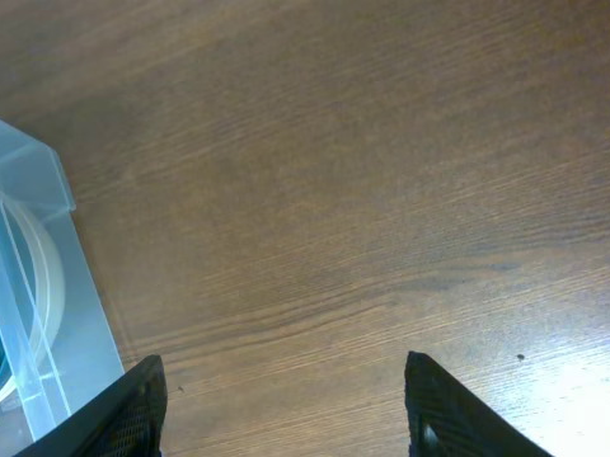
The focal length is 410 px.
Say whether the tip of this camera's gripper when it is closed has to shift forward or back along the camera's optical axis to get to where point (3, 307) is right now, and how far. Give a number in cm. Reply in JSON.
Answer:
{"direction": "forward", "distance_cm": 15.5}

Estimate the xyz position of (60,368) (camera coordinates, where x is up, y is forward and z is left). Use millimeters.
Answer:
(-106, 296, 184)

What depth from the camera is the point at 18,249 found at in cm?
27.9

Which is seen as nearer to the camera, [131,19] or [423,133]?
[423,133]

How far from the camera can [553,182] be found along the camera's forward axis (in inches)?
13.36

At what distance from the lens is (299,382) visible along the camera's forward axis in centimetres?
34.6

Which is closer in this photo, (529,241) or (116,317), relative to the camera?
(529,241)

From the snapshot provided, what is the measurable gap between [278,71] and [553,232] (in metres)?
0.263

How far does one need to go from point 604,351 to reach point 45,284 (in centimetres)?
43.2

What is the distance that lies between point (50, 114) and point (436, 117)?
0.360 metres

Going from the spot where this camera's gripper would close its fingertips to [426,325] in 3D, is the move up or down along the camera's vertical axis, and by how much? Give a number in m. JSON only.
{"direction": "down", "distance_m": 0.044}

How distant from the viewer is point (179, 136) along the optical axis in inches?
14.56

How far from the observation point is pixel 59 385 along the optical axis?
0.923 ft

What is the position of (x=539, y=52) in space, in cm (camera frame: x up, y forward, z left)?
(14.4, 34.7, -19.0)

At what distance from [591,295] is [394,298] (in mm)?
148

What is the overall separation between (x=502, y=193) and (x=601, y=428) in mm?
191

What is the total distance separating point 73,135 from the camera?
1.246 feet

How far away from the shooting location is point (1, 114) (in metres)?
0.388

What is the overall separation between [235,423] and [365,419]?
0.358 feet

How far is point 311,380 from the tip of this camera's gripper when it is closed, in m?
0.267

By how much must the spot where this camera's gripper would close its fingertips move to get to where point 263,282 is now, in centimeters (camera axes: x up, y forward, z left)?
(-1.2, 25.9, 2.9)

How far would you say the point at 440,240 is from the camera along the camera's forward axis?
1.128 ft

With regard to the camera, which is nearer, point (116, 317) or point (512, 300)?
point (512, 300)

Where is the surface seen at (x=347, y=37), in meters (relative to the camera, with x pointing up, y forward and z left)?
(0.167, 0.362, -0.037)

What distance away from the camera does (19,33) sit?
392 mm
